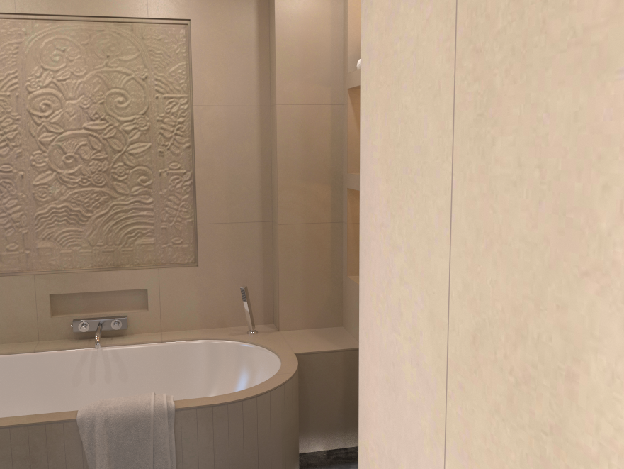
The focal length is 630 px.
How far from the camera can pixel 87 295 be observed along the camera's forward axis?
11.2 ft

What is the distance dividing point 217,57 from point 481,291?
3.17m

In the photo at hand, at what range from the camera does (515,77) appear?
0.36 metres

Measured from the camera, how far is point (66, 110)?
10.6ft

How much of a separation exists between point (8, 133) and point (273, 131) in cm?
136

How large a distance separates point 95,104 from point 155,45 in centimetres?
44

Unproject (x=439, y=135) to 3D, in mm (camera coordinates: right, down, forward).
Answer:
(93, -72, 458)

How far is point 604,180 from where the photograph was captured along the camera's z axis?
294 millimetres

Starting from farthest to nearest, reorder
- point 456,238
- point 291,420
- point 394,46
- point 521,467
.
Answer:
point 291,420 > point 394,46 > point 456,238 > point 521,467

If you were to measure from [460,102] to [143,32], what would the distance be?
3.16 meters

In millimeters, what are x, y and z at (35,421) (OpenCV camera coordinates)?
(-1054, 709, 2369)

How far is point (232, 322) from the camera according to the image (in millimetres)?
3582

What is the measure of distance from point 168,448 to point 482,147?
2.34 meters

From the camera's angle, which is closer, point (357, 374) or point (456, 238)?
point (456, 238)

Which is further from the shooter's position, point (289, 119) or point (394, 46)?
point (289, 119)

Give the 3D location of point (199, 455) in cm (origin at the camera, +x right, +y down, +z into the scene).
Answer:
(-46, 89, 254)

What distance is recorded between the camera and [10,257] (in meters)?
3.26

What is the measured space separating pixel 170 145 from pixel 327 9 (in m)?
1.11

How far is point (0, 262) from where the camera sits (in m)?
3.26

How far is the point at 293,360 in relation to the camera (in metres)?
3.03

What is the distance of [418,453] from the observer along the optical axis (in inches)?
20.5

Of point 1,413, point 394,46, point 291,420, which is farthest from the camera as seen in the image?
point 1,413

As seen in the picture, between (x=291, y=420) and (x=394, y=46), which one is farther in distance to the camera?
(x=291, y=420)
